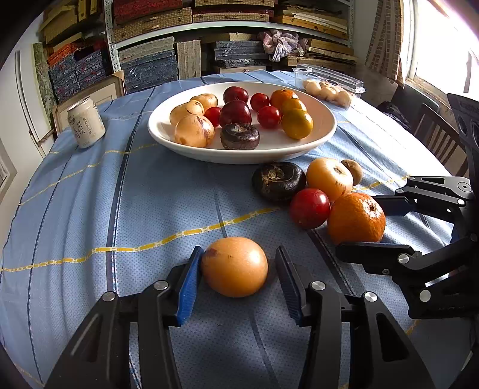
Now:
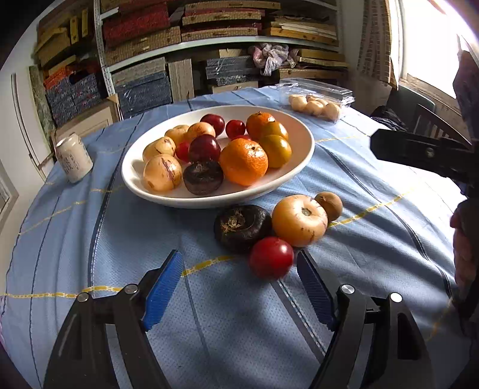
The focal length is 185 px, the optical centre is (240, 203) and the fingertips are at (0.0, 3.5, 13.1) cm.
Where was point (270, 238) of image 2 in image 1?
[310, 189]
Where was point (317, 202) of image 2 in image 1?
[344, 165]
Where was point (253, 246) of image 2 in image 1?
[294, 196]
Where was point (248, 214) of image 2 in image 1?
[287, 168]
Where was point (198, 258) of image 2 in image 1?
[236, 210]
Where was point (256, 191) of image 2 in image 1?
[293, 151]
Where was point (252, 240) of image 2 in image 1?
[293, 191]
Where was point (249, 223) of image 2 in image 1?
[289, 176]
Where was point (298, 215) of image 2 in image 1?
[332, 171]
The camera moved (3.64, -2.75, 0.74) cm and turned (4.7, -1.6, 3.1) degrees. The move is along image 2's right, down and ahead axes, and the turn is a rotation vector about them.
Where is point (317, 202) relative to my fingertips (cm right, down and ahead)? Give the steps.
Same point in image 1: (344, 165)
Lens distortion: too large to triangulate
Depth ≈ 15.3 cm
Right of the camera ≈ 6.8 cm
Down from the camera ≈ -0.1 cm
Offset = (right, down, depth) − fingertips = (6.8, -0.1, 15.3) − (0.0, 3.5, 13.1) = (6.8, -3.6, 2.2) cm
If I closed now, would that point be between the fingertips? no
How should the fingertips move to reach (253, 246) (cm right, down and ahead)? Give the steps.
Same point in image 1: (294, 196)
Lens distortion: small
Corrected for the turn = (294, 196) rotated by (-4.7, 1.6, -3.1) degrees = (300, 208)
Disparity in x = 300 − 253 = 47 px
Pixels from centre = 300 − 240 = 60 px
Depth = (focal length × move right − pixels from centre × move ahead) / disparity = (185 × 3.64 − 60 × 0.74) / 47 = (673.4 − 44.4) / 47 = 629 / 47 = 13.4 cm
Right of the camera = (x − centre x) × depth / focal length = (253 − 240) × 13.4 / 185 = 0.9 cm
Down from the camera = (y − centre y) × depth / focal length = (246 − 203) × 13.4 / 185 = 3.1 cm
Offset = (right, down, depth) − fingertips = (0.9, 3.1, 13.4) − (0.0, 3.5, 13.1) = (0.9, -0.4, 0.3) cm
If I closed now, would that point be between the fingertips? yes
